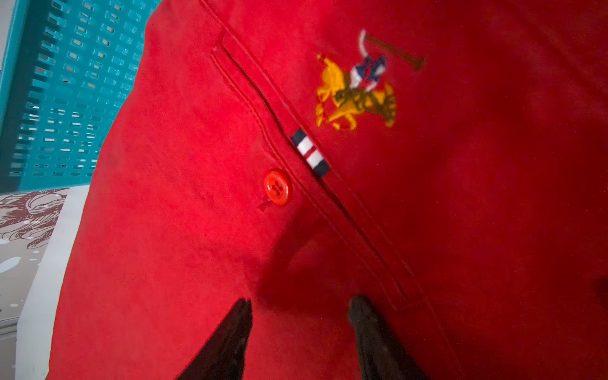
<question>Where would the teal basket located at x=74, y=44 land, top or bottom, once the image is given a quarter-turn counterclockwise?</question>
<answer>bottom</answer>
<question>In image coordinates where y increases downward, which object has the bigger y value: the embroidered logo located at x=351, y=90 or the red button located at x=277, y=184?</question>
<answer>the red button</answer>
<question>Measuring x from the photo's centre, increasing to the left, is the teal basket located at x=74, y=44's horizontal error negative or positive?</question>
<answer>positive</answer>
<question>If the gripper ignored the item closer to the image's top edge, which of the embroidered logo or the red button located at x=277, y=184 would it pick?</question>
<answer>the red button</answer>
